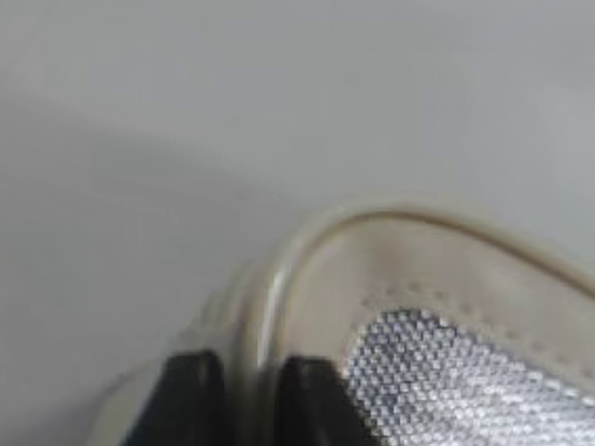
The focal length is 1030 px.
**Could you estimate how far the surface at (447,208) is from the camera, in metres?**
0.276 metres

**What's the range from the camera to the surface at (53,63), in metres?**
0.260 metres

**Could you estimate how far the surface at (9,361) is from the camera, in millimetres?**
242 millimetres

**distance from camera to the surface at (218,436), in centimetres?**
10.3 centimetres

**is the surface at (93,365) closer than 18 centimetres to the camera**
No

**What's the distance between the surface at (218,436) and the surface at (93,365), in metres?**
0.150 metres

